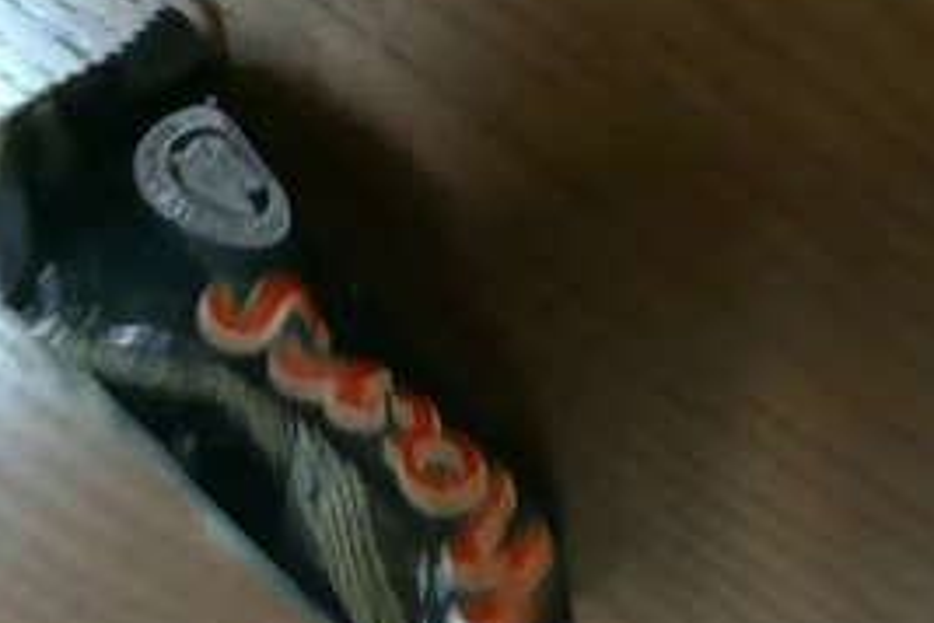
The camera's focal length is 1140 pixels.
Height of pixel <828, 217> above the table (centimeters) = 0.0
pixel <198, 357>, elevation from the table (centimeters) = 2.6
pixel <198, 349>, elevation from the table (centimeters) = 2.6
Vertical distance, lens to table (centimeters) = 11.7
